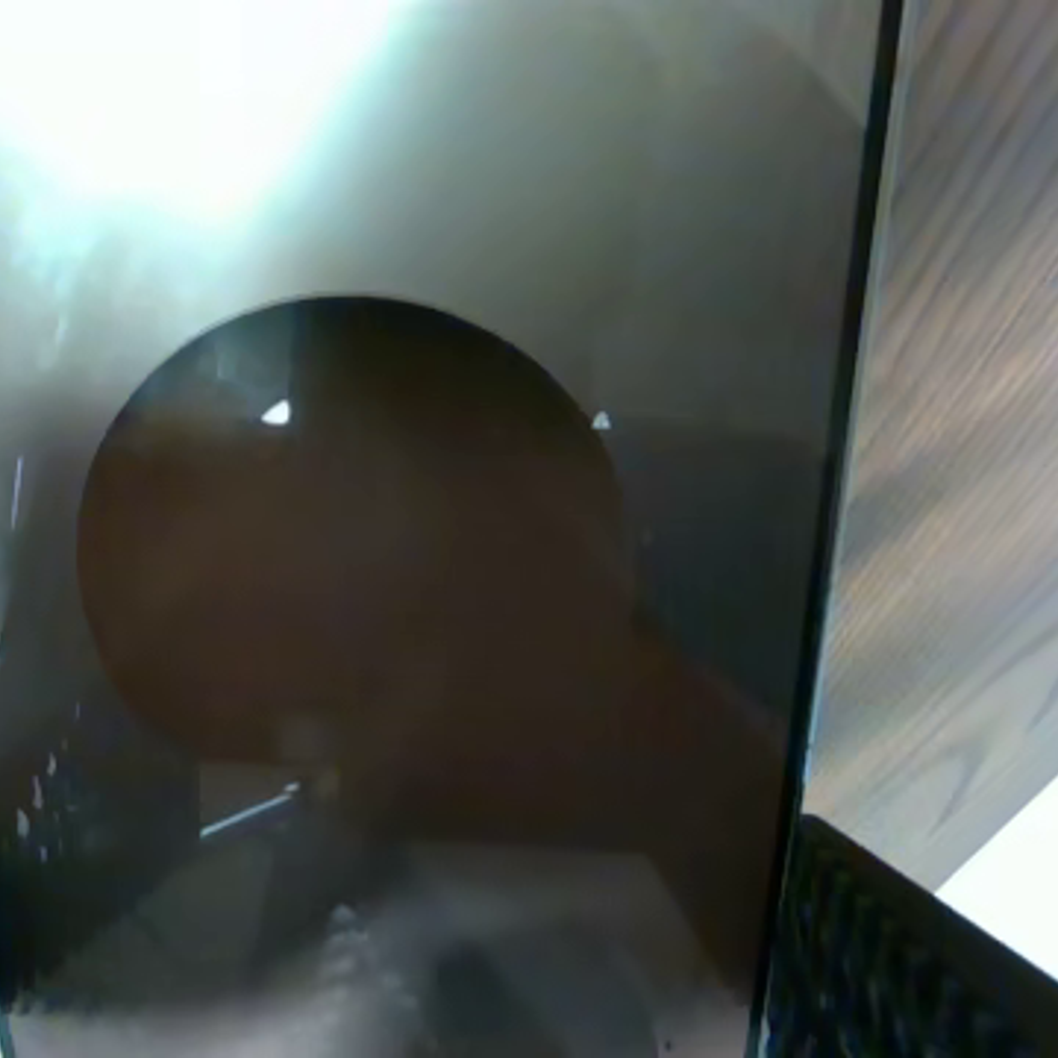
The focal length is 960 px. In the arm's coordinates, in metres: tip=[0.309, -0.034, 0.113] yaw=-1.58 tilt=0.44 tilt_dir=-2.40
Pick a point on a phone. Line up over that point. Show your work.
Phone: at (351, 292)
Going straight down, the gripper lands at: (385, 867)
Gap right in the image: about 0.004 m
Gap up in the image: about 0.052 m
Image right, in the arm's axes = (cos(yaw), sin(yaw)) = (cos(-1.58), sin(-1.58)) = (-0.009, -1.000)
Image up, in the arm's axes = (-sin(yaw), cos(yaw)) = (1.000, -0.009)
Move = gap right * image right + gap up * image up = 0.004 * (-0.009, -1.000) + 0.052 * (1.000, -0.009) = (0.052, -0.004) m
Goal = tip + move = (0.309, -0.034) + (0.052, -0.004) = (0.361, -0.038) m
Distance to move = sqrt(0.052^2 + (-0.004)^2) = 0.052 m
Lined up already (within 0.02 m)? 0.052 >= 0.02, so no
